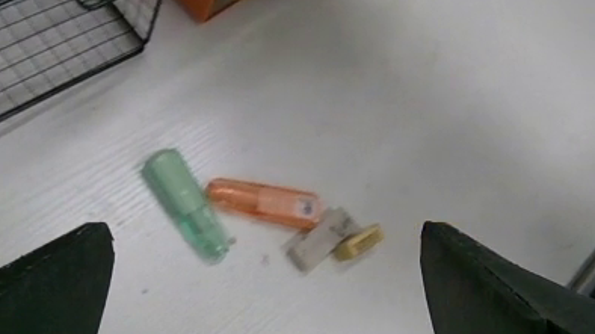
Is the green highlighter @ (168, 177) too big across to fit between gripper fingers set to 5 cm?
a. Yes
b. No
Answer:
b
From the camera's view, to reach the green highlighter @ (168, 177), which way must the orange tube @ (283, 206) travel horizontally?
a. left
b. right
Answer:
a
